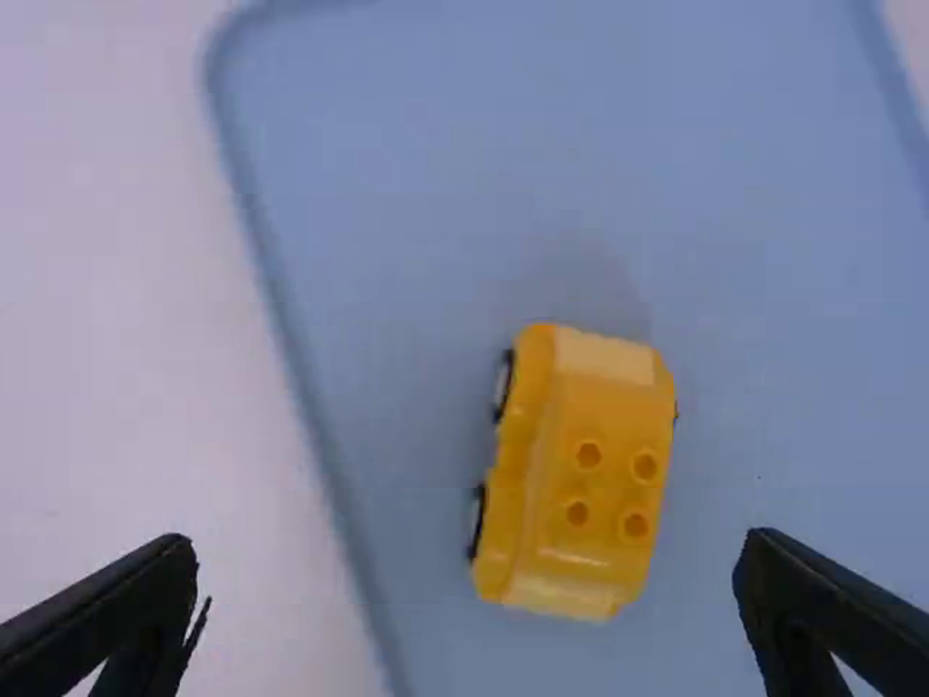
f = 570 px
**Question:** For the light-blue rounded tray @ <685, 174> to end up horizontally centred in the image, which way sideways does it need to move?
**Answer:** left

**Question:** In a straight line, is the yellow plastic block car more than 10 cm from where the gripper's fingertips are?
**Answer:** No

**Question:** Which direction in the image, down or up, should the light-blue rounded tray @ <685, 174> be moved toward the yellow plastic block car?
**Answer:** down

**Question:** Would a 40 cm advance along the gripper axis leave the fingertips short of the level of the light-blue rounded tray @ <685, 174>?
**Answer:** No

